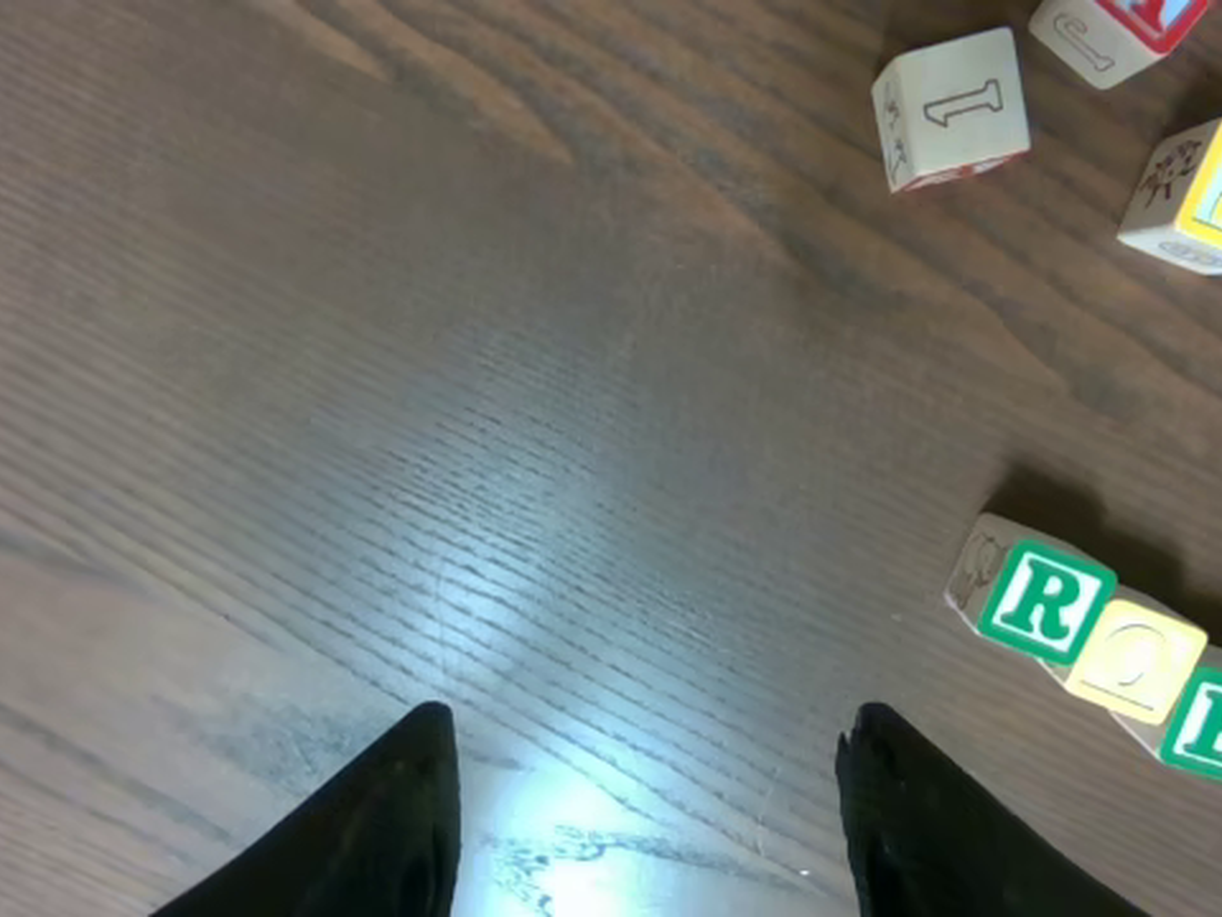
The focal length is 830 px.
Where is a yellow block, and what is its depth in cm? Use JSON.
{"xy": [1141, 650], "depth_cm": 22.4}
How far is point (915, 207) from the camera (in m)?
0.238
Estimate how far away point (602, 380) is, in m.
0.252
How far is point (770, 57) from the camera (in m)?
0.234
